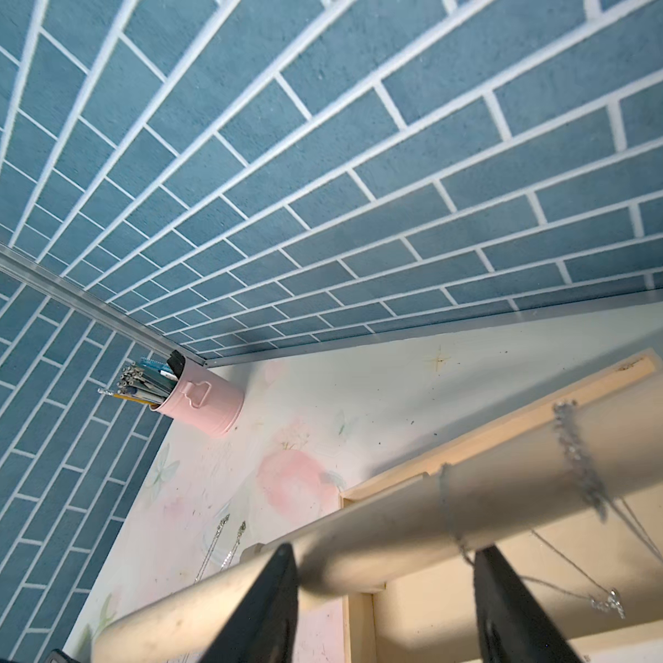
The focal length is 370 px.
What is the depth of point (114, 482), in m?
0.777
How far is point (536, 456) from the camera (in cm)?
8.2
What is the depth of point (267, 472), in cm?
53.2
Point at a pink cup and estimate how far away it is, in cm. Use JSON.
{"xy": [205, 401], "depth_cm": 61.5}
